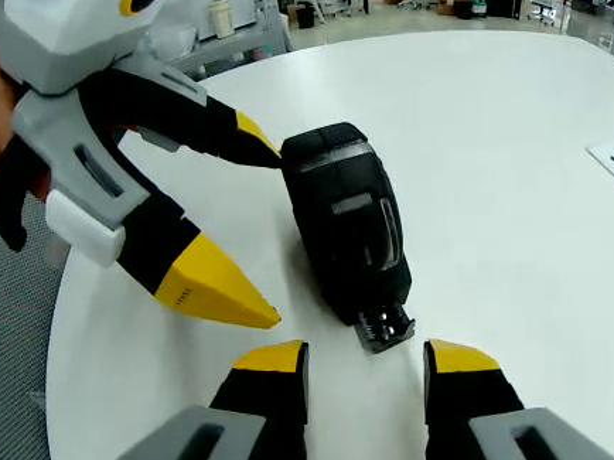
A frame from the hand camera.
Along the viewing direction, how far away is the spot at (551,249)?
(1) 15.5 cm
(2) 25.4 cm
(3) 5.8 cm
(4) 9.5 cm
(1)
Determine whether the spot at (347,334) is located at a distance greater than 30 cm from the camera.
(1) No
(2) Yes
(1)
depth of the spot at (541,285)
(1) 30.6 cm
(2) 14.3 cm
(2)
For this image, determine the depth of the spot at (430,61).
(1) 37.8 cm
(2) 61.5 cm
(1)
In terms of depth, which comes first from the camera: the spot at (204,169) or the spot at (488,6)?
(1) the spot at (488,6)
(2) the spot at (204,169)
(2)
Does the spot at (569,58) sit beyond the 20 cm mark from the camera?
(1) No
(2) Yes
(2)
